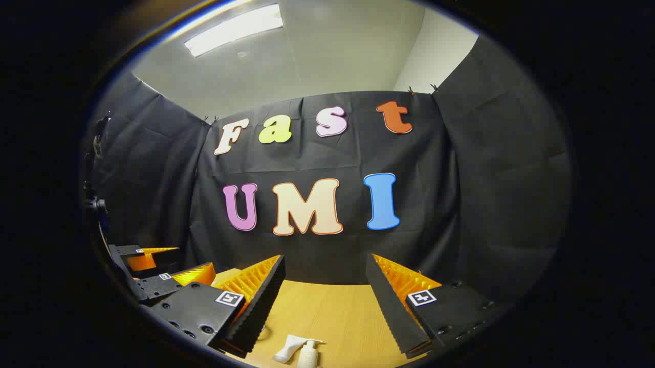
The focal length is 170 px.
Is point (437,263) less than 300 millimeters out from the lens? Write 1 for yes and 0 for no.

0

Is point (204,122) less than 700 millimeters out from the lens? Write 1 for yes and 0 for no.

0

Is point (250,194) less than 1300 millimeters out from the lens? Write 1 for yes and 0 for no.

1

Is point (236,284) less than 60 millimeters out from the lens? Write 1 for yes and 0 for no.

0

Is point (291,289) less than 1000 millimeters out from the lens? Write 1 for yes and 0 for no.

1

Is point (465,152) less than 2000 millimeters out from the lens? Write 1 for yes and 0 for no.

1

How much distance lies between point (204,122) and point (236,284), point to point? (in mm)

1843 millimeters

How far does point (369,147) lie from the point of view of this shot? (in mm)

925 millimeters

